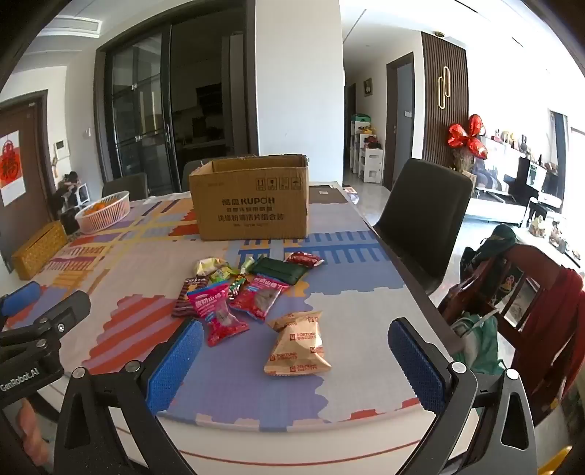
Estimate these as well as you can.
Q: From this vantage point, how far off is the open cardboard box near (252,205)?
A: It's roughly 41.8 cm from the lens.
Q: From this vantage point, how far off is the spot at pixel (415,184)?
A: It's roughly 75.2 cm from the lens.
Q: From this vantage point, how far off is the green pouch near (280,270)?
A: It's roughly 35.7 cm from the lens.
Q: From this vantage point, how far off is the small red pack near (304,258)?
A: It's roughly 37.1 cm from the lens.
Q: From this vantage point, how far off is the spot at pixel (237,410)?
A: It's roughly 17.4 cm from the lens.
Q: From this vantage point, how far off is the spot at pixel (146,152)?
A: It's roughly 151.1 cm from the lens.
